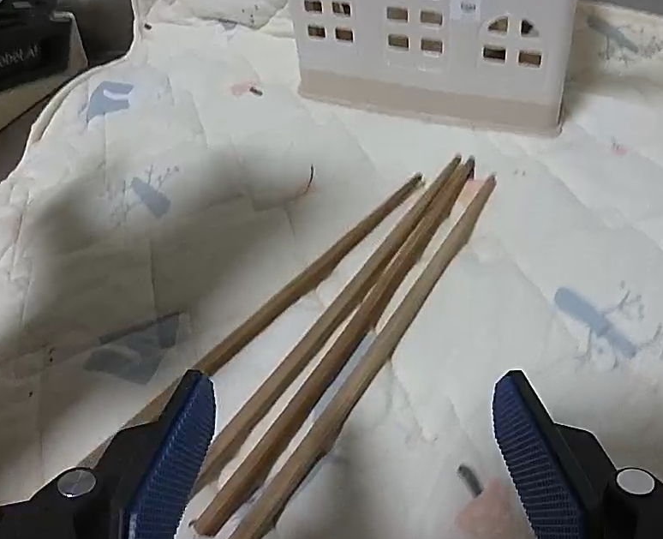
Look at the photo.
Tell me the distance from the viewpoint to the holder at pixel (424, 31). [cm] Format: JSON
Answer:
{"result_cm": 29.7}
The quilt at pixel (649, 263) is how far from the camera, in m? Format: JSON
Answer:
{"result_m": 0.229}
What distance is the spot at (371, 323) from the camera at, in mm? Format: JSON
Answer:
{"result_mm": 223}
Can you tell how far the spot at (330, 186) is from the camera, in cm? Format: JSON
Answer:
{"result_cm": 29.6}
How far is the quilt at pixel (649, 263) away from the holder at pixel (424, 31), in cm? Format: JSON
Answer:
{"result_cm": 18.9}
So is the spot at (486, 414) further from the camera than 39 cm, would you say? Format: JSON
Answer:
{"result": false}
